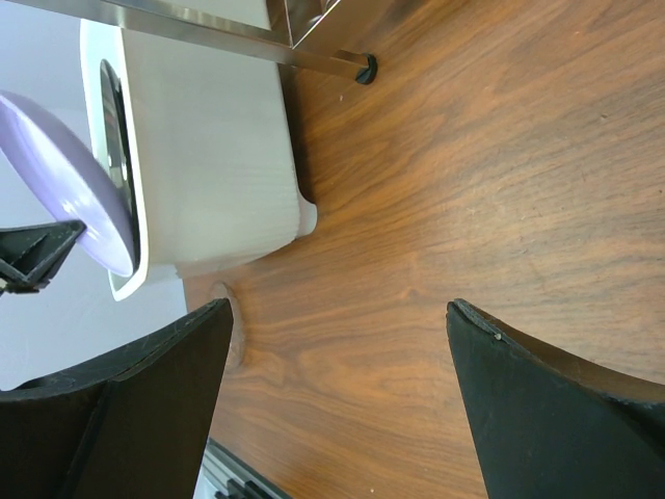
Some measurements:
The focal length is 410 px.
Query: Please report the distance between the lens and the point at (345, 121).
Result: 0.36 m.
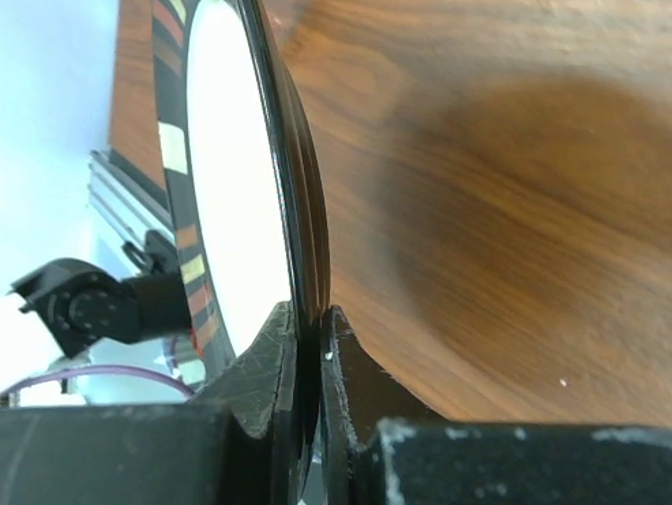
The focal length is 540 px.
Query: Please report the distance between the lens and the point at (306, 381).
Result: 0.12 m.
